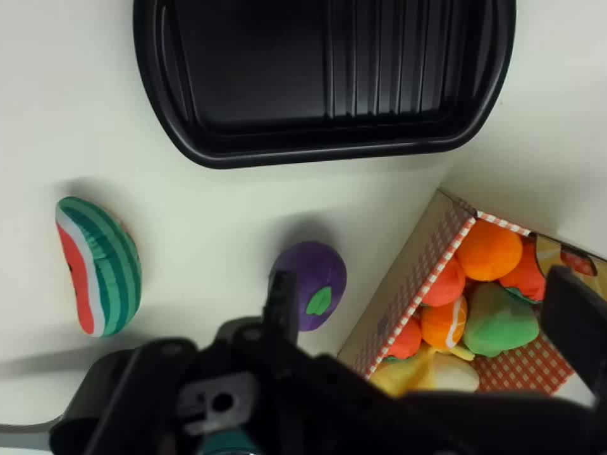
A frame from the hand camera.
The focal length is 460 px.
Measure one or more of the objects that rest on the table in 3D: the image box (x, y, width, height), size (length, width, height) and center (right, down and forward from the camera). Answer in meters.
1. watermelon slice toy: [56, 197, 86, 140]; [0.112, 0.053, 0.054]; [-0.163, 0.030, 0.395] m

